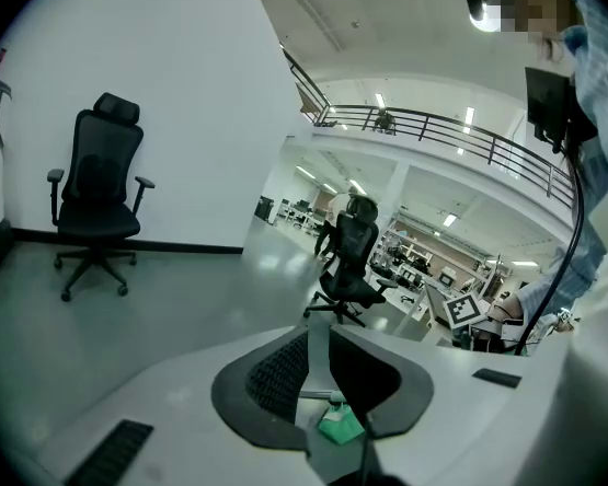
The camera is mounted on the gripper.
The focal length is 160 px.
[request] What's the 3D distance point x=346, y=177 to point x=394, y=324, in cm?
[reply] Going straight from point x=346, y=177 to point x=394, y=324 covers 426.2cm.
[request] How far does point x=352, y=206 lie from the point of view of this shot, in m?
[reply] Point x=352, y=206 has a depth from the camera of 1.198m.
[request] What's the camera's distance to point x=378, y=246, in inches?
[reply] The distance between the lens and point x=378, y=246 is 112.6in.
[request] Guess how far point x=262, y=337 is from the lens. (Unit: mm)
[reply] The distance from the camera to point x=262, y=337 is 84mm.
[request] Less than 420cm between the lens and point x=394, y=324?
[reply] Yes
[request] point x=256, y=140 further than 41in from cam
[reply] Yes
